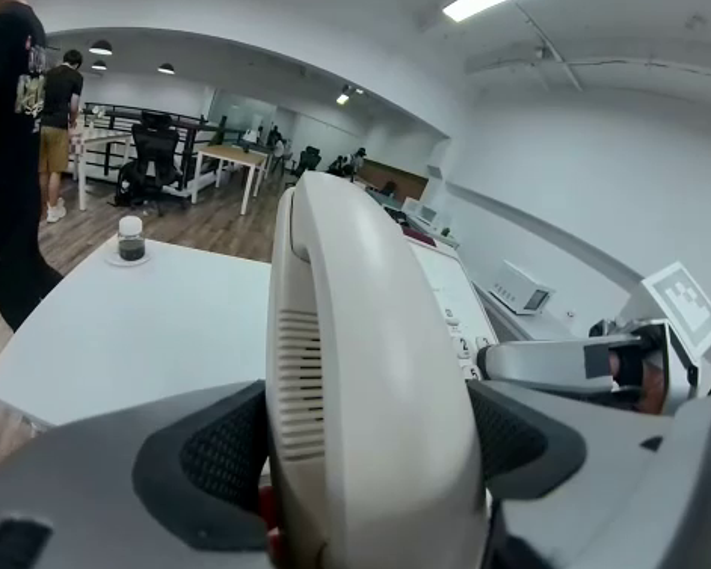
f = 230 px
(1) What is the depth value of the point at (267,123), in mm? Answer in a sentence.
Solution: From where the picture was taken, the point at (267,123) is about 5705 millimeters away.
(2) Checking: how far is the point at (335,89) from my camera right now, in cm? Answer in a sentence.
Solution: The distance between the lens and the point at (335,89) is 507.6 centimeters.
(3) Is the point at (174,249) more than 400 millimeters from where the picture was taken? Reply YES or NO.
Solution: YES
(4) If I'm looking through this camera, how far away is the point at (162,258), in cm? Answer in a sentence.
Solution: In this image, the depth of the point at (162,258) is roughly 52.9 centimeters.
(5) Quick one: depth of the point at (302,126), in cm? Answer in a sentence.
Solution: The z-distance from the camera to the point at (302,126) is 554.3 centimeters.
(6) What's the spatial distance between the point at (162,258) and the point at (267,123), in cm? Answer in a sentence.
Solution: Between the point at (162,258) and the point at (267,123), the distance is 731.8 centimeters.
